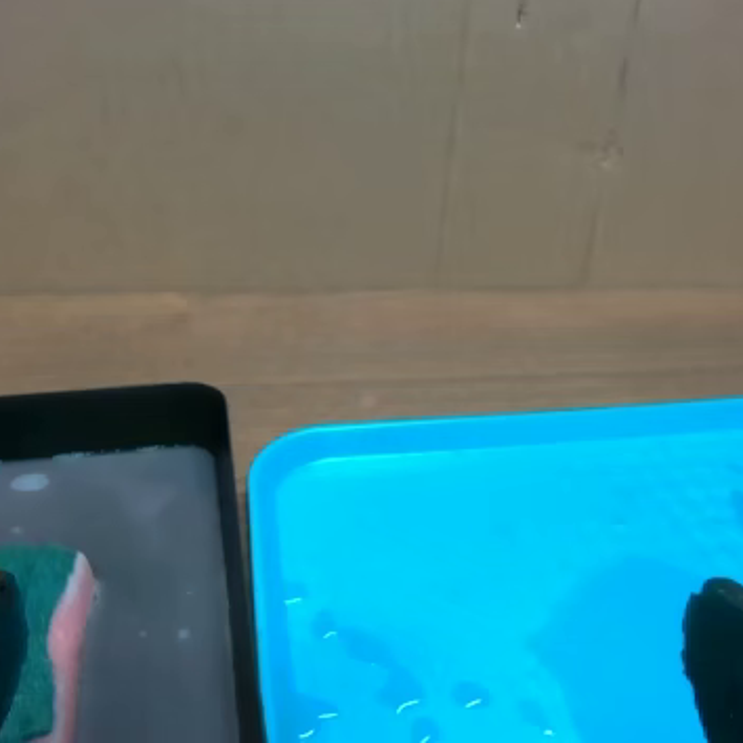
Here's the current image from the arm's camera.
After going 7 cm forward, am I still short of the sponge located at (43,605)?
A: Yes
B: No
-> A
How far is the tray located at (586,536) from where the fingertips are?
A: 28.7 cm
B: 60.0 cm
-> A
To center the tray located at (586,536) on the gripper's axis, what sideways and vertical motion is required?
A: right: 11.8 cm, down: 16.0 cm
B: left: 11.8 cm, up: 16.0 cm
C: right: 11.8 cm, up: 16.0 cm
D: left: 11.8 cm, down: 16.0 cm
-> A
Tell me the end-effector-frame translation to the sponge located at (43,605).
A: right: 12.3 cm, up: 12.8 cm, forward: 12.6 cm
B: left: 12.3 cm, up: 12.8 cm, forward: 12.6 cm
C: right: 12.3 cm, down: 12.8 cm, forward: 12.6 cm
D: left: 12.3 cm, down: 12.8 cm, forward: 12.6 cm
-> D
